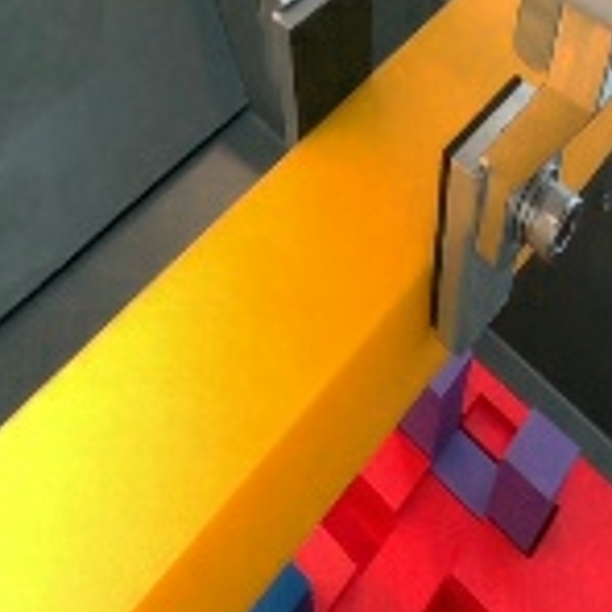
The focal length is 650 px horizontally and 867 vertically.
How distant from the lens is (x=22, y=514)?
0.385ft

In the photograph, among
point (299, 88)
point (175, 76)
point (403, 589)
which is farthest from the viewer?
point (175, 76)

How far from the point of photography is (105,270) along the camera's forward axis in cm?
54.6

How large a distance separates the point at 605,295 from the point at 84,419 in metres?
0.369

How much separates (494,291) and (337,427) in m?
0.041

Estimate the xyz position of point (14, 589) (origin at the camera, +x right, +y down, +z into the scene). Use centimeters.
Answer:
(-5.0, 3.6, 11.1)

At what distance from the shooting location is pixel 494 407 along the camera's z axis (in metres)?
0.408

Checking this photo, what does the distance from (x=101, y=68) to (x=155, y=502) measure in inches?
19.60

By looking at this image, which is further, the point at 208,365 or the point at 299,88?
the point at 299,88

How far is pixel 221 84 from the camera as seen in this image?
61.2 centimetres

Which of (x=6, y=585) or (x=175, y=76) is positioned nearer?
(x=6, y=585)

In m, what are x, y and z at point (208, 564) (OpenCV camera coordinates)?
(-0.018, 0.036, 0.120)

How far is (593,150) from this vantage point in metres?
0.189

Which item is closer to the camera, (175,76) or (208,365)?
(208,365)

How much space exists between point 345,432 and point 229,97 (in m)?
0.509

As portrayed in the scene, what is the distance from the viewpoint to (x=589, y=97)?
0.110 meters

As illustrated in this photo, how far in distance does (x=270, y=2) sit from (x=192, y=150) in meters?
0.468

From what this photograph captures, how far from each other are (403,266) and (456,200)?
0.065 feet

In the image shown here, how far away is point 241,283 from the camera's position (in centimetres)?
13.8

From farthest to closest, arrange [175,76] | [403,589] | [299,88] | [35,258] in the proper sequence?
1. [175,76]
2. [35,258]
3. [403,589]
4. [299,88]

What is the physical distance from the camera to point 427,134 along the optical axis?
0.154 meters

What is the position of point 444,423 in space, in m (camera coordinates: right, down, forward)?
(0.082, 0.053, 0.375)

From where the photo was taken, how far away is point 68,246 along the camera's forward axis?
54.7 cm
